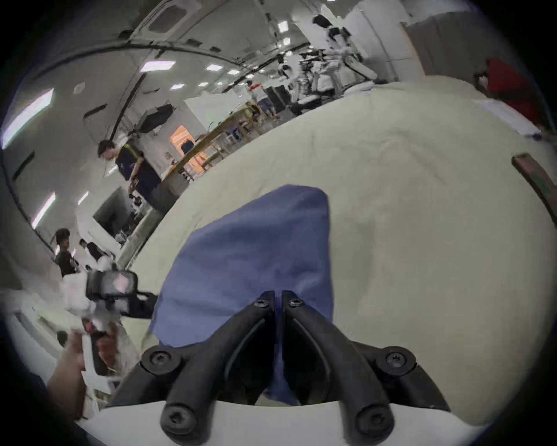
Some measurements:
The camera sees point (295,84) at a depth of 263.7 centimetres.
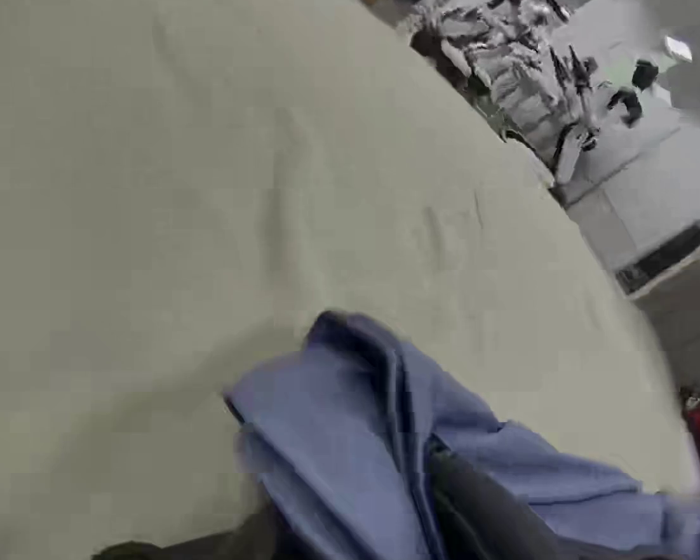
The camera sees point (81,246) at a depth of 11.9 centimetres.
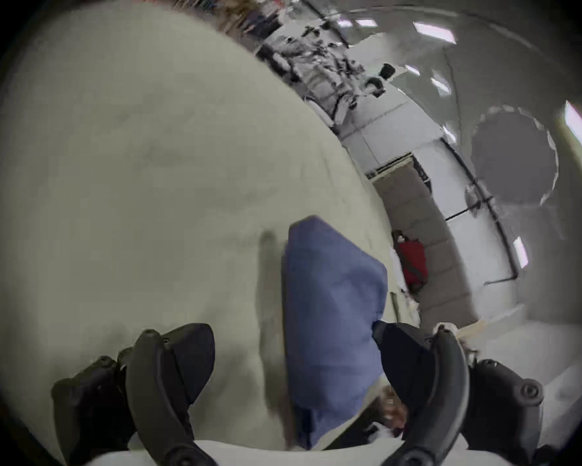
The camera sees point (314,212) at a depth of 29.1 centimetres.
